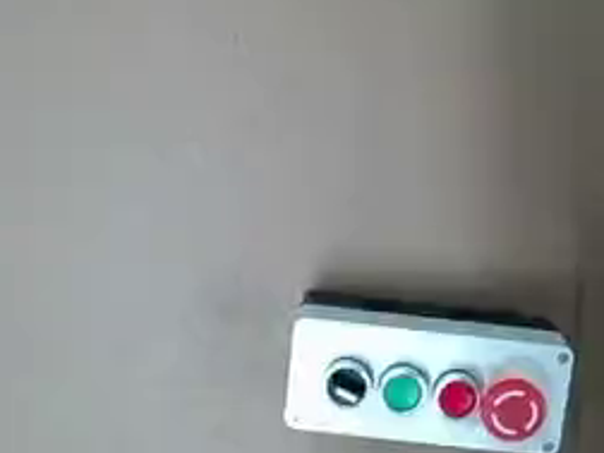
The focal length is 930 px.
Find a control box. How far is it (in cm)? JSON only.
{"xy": [387, 370], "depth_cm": 55.8}
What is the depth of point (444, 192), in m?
0.609
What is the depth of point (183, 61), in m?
0.591
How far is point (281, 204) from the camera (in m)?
0.609
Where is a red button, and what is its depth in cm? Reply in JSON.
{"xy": [514, 406], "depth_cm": 54.7}
